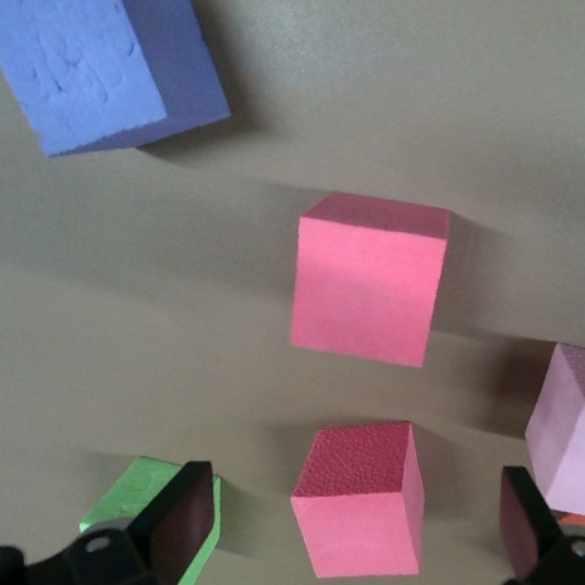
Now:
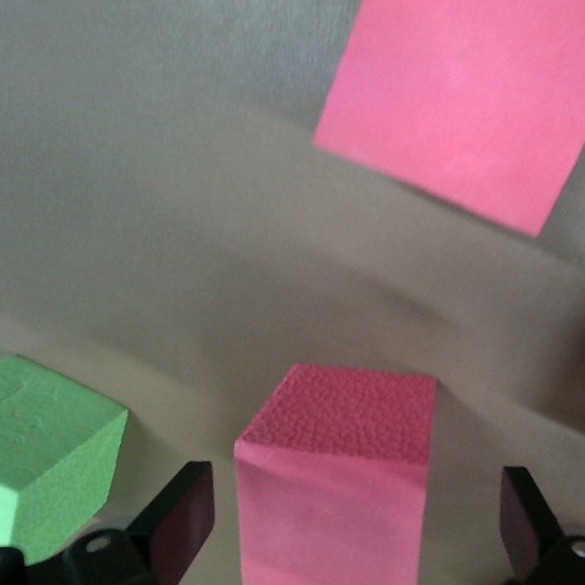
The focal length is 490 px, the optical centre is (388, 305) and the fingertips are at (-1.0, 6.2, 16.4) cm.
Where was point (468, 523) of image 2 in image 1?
[458, 506]
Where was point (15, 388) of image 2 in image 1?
[148, 480]
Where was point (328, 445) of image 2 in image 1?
[343, 489]
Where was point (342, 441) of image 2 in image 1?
[351, 485]
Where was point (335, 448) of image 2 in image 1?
[348, 490]
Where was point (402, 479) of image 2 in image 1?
[390, 501]
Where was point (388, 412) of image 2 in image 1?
[379, 457]
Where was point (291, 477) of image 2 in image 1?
[327, 511]
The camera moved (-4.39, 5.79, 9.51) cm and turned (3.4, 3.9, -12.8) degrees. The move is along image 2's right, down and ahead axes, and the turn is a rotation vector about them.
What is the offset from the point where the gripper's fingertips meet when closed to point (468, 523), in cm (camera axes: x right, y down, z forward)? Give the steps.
In image 1: (458, 506)
Lens distortion: small
Without the rotation = (458, 506) rotated by (-3.4, -3.9, 12.8) degrees = (375, 547)
Shift in x = 375 - 468 = -93 px
Pixels from centre = 375 - 388 = -13 px
Depth = (focal length * move right - pixels from centre * move ahead) / shift = (490 * (-4.39) - (-13) * 9.51) / (-93) = (-2151.1 - (-123.63)) / (-93) = -2027.47 / (-93) = 21.8 cm
Right of the camera = (x - centre x) * depth / focal length = (468 - 388) * 21.8 / 490 = 3.6 cm
Down from the camera = (y - centre y) * depth / focal length = (523 - 305) * 21.8 / 490 = 9.7 cm
From the fingertips = (right, down, depth) - fingertips = (3.6, 9.7, 21.8) - (-1.0, 6.2, 16.4) = (4.6, 3.5, 5.4) cm
Between the fingers? no
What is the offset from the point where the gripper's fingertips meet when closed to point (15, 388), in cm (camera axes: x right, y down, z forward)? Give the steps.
In image 1: (148, 480)
Lens distortion: small
Without the rotation = (148, 480) rotated by (-3.4, -3.9, 12.8) degrees = (61, 456)
Shift in y = 456 - 388 = 68 px
Pixels from centre = 456 - 305 = 151 px
Depth = (focal length * move down - pixels from centre * move ahead) / shift = (490 * 5.79 - 151 * 9.51) / 68 = (2837.1 - 1436.01) / 68 = 1401.09 / 68 = 20.6 cm
Right of the camera ~ -15.9 cm
Down from the camera ~ 3.6 cm
From the fingertips = (right, down, depth) - fingertips = (-15.9, 3.6, 20.6) - (-1.0, 6.2, 16.4) = (-14.9, -2.6, 4.2) cm
Between the fingers? no
